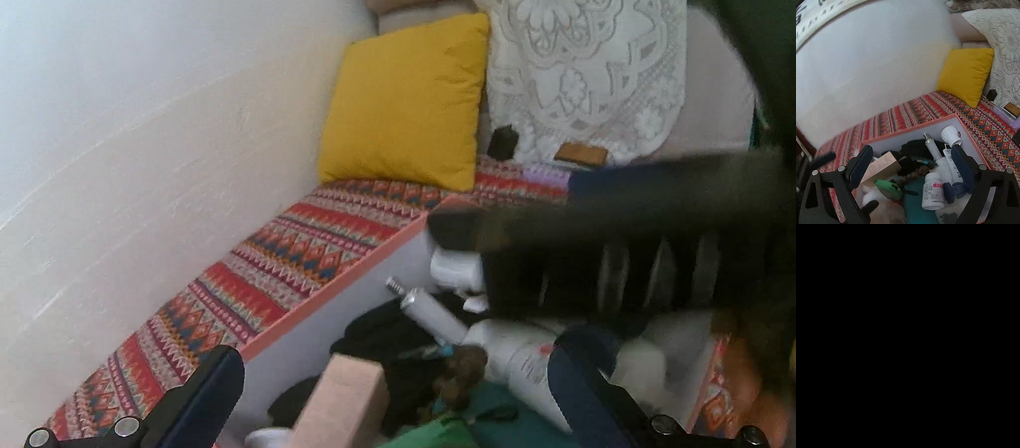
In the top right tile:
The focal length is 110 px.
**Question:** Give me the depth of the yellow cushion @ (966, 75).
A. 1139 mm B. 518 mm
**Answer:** B

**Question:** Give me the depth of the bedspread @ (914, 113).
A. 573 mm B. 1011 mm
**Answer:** A

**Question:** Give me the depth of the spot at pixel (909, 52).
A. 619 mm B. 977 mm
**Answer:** A

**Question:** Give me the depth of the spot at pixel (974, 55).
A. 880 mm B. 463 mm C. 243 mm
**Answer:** B

